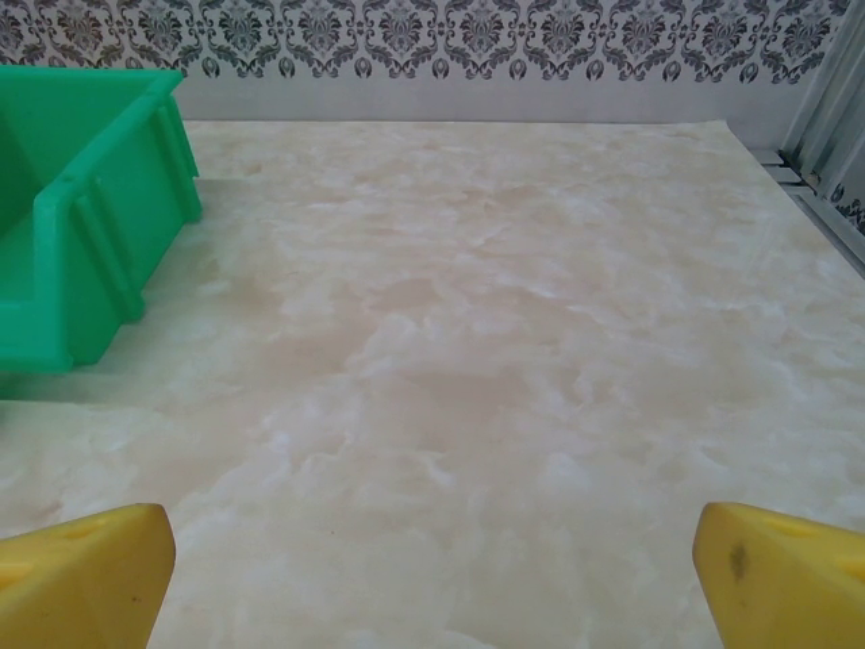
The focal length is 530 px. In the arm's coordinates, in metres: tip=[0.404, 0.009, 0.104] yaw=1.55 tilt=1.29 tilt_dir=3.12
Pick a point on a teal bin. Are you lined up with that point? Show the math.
Teal bin: at (97, 172)
Where the gripper would land if lowered vertically: below the picture
Gap right in the picture ~ -0.144 m
Gap up in the picture ~ 0.168 m
Picture right, in the arm's axes = (cos(yaw), sin(yaw)) = (cos(1.55), sin(1.55)) = (0.021, 1.000)
Picture up, in the arm's axes = (-sin(yaw), cos(yaw)) = (-1.000, 0.021)
Move = gap right * picture right + gap up * picture up = -0.144 * (0.021, 1.000) + 0.168 * (-1.000, 0.021) = (-0.171, -0.140) m
New position = tip + move = (0.404, 0.009) + (-0.171, -0.140) = (0.233, -0.131) m
Length of the move = sqrt((-0.171)**2 + (-0.140)**2) = 0.221 m
Lined up (within 0.02 m)? 0.221 >= 0.02, so no
